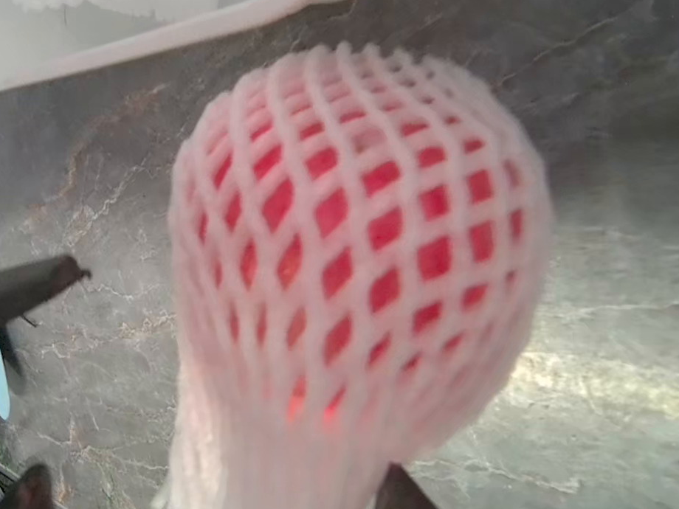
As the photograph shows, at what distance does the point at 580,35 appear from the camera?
0.15m

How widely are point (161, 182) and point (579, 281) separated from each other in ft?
0.57

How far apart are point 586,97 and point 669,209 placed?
0.03m

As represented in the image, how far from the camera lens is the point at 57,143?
0.881ft

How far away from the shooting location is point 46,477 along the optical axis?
0.09m

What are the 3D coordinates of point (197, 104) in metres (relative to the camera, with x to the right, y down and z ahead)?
(-0.064, -0.064, 0.213)

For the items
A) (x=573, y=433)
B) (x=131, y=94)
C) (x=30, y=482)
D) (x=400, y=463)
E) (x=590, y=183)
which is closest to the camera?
(x=30, y=482)

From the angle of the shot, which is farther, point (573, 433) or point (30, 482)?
point (573, 433)

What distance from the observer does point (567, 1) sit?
149mm

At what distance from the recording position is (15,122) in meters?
0.28

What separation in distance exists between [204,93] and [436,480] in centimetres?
17.3

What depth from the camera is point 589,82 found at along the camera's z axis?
0.15 metres

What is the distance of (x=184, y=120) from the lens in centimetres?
21.9

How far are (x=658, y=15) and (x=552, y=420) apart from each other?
112 millimetres

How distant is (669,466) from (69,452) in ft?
1.20

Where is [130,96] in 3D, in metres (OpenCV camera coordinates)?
(-0.105, -0.075, 0.231)

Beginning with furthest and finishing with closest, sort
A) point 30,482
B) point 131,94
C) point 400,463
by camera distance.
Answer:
point 131,94 > point 400,463 > point 30,482

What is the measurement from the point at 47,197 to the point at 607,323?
11.55 inches

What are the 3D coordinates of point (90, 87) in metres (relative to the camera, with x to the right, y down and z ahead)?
(-0.135, -0.085, 0.243)

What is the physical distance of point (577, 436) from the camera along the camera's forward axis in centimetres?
18.3

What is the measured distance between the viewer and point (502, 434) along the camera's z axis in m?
0.19

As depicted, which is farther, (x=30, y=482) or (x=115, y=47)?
(x=115, y=47)

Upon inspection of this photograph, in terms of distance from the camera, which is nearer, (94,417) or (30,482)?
(30,482)
